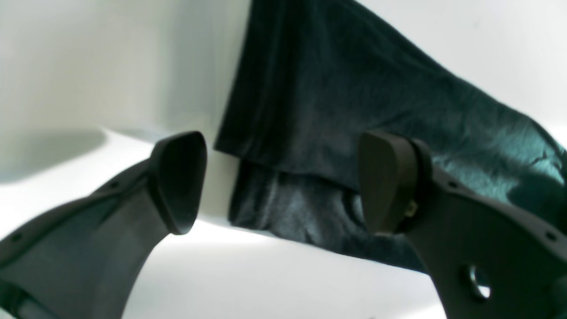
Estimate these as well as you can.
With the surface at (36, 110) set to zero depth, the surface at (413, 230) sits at -3.4 cm.
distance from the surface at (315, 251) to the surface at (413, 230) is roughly 8.9 cm
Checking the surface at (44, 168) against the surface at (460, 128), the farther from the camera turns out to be the surface at (460, 128).
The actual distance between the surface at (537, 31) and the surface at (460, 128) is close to 18.2 cm.
